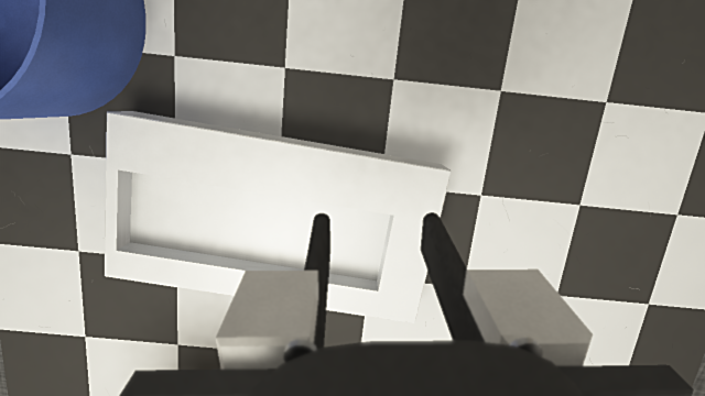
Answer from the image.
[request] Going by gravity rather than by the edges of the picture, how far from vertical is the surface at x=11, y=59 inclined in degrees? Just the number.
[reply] 90
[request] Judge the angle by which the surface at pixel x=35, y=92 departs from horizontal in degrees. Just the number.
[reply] 90
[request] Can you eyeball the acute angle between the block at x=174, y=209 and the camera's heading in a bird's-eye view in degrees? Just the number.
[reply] 80
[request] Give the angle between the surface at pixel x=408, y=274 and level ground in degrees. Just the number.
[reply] 0
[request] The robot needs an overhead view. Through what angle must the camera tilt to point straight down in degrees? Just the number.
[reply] 14
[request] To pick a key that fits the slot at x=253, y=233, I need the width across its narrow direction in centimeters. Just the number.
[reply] 4.2
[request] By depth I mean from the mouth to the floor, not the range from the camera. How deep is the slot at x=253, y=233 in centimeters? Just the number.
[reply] 1.2
